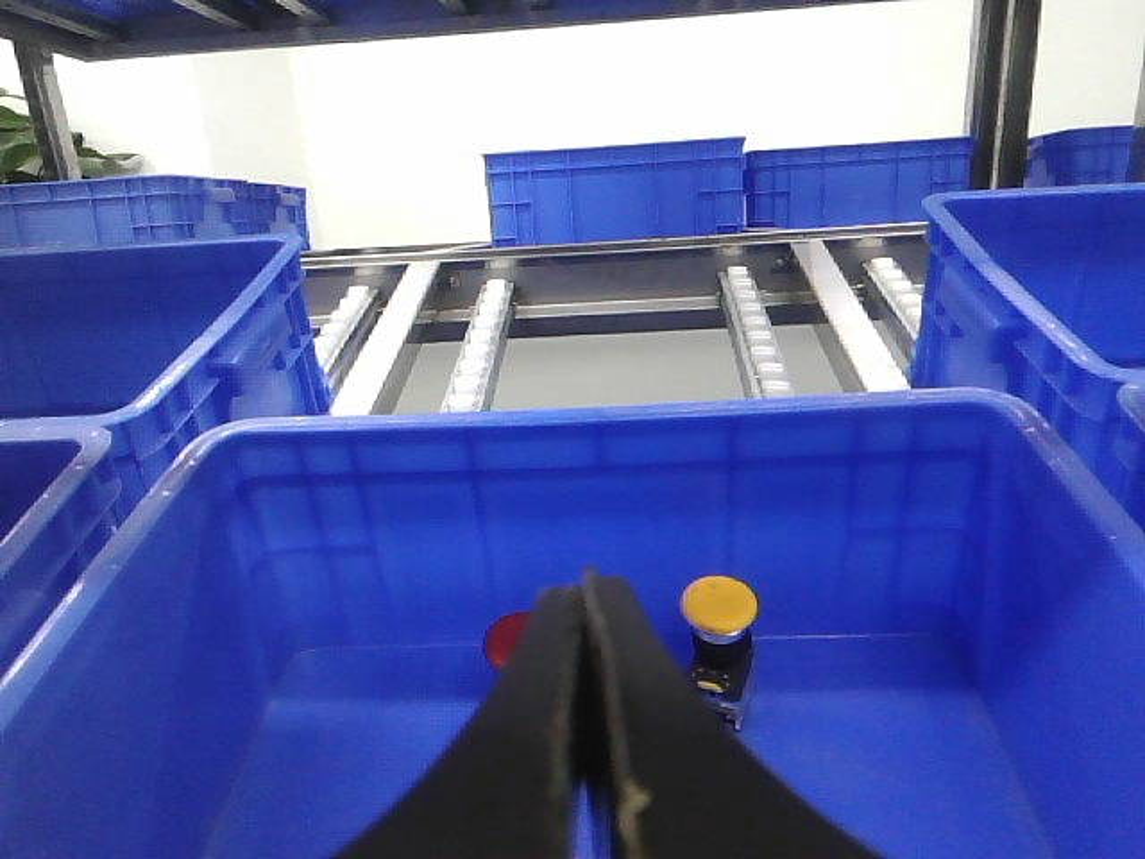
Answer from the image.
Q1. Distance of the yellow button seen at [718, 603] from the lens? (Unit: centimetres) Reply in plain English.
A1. The distance from the camera to the yellow button seen at [718, 603] is 44.2 centimetres.

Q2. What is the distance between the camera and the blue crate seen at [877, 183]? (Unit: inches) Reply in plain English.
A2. The blue crate seen at [877, 183] appears at a camera distance of 64.3 inches.

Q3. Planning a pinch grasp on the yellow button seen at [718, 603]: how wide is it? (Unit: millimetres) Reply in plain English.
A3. To fit around the yellow button seen at [718, 603], the fingers should spread 37 millimetres.

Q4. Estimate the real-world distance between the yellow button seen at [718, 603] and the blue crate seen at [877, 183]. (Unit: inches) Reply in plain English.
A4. The real-world distance between the yellow button seen at [718, 603] and the blue crate seen at [877, 183] is approximately 54.6 inches.

